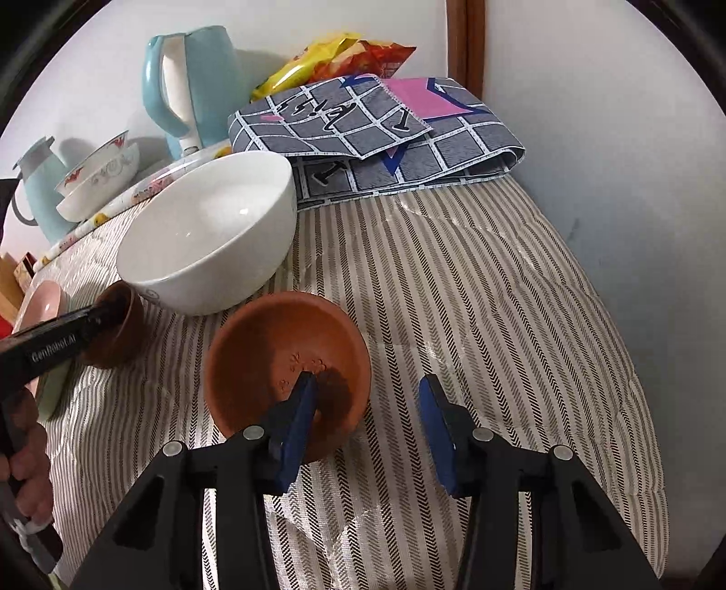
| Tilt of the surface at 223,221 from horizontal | 35° |
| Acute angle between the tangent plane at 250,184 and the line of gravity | 38° |
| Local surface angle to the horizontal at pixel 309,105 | 35° |
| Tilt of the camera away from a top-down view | 36° |
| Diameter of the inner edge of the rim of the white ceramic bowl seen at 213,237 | 0.118 m |
